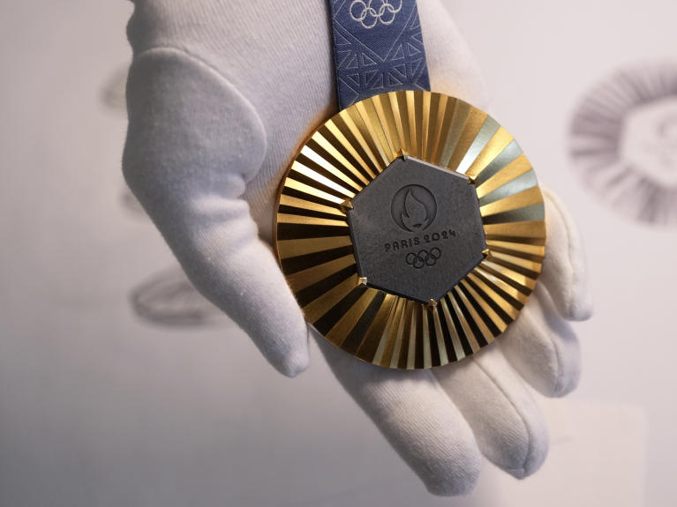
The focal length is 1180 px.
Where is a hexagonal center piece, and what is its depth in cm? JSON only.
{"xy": [416, 229], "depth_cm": 36.2}
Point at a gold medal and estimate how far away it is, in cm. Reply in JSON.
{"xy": [410, 230], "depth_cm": 36.2}
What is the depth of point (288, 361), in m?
0.351
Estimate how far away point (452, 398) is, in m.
0.376
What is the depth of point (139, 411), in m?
0.453
